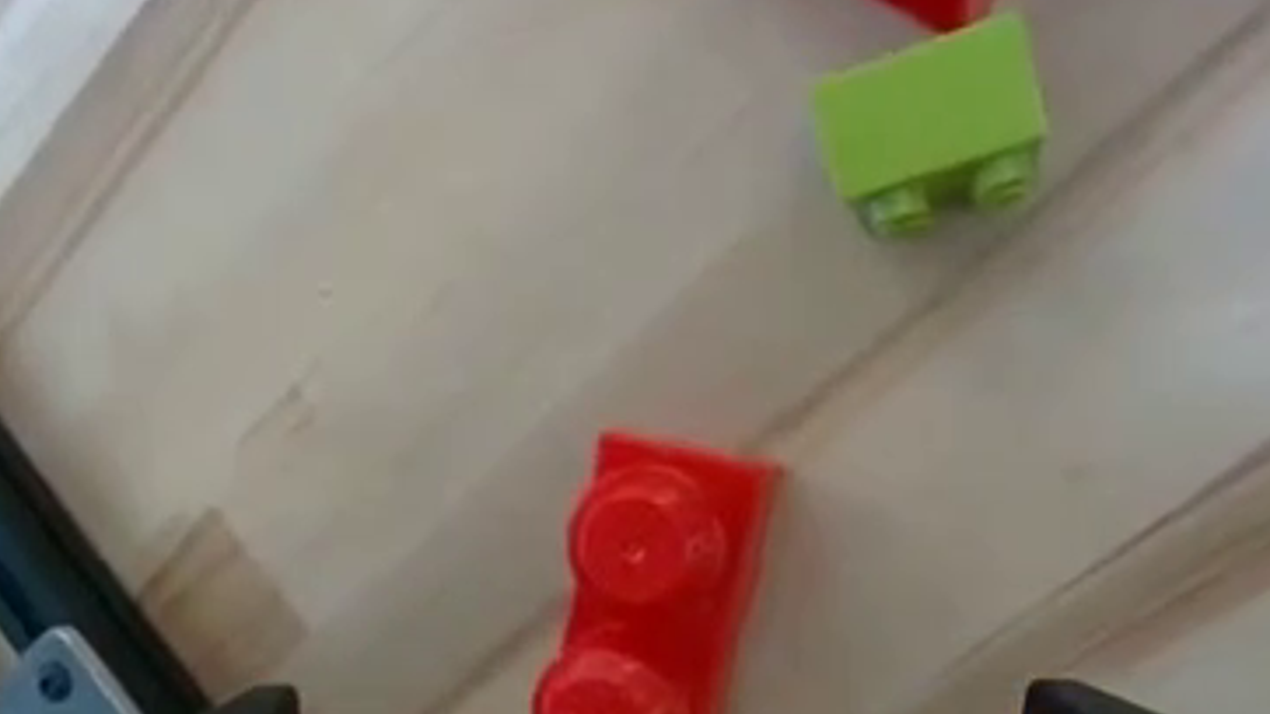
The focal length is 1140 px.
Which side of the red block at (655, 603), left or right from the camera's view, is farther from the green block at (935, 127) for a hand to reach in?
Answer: left
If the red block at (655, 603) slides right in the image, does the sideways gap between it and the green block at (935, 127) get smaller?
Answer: yes
